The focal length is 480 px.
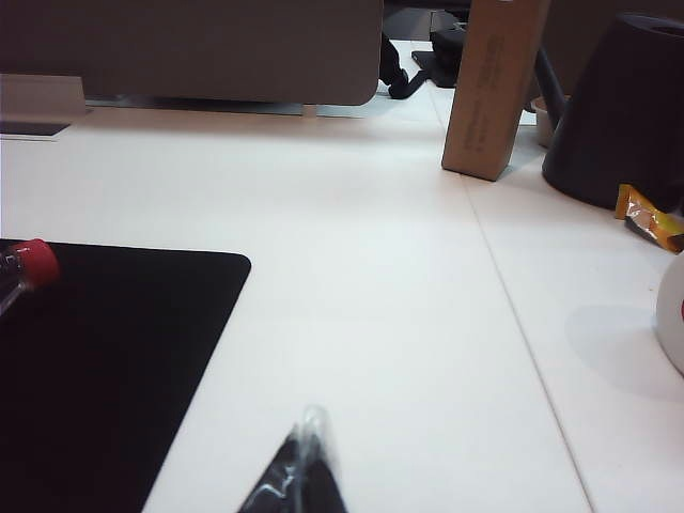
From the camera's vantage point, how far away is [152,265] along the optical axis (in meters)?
0.383

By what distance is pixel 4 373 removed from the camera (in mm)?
284

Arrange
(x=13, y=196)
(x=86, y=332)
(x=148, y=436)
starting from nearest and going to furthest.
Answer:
(x=148, y=436) < (x=86, y=332) < (x=13, y=196)

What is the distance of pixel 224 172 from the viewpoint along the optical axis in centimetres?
54.7

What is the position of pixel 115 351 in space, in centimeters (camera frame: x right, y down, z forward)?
(-14.4, 6.0, 30.3)

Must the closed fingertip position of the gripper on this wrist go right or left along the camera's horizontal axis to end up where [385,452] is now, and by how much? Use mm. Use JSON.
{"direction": "right", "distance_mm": 28}

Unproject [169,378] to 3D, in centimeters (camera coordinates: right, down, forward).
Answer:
(-10.5, 7.3, 28.6)

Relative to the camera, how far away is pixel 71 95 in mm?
686

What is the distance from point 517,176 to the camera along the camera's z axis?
0.565 metres

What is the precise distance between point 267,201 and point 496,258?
0.228m

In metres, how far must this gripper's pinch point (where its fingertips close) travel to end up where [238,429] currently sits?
0.181

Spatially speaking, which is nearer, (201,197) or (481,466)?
(481,466)

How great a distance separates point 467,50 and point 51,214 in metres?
0.438

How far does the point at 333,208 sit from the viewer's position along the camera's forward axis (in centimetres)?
48.2

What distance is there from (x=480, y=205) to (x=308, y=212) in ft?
0.579

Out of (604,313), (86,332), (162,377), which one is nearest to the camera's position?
(162,377)

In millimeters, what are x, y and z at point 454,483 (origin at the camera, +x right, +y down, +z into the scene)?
(52, 112, 238)

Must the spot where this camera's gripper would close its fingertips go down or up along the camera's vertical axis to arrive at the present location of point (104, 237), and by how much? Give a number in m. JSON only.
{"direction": "up", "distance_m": 0.052}

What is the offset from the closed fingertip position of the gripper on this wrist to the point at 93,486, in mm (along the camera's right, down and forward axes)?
(-110, 71, 133)

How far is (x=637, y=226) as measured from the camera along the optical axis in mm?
470

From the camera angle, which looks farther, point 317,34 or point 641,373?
point 317,34

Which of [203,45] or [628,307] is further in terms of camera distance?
[203,45]

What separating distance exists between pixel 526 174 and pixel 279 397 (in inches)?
16.62

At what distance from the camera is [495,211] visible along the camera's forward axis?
0.490 meters

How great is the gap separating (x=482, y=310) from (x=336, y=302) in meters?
0.107

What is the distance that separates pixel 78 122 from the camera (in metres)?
0.674

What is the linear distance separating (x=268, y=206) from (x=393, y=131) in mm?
282
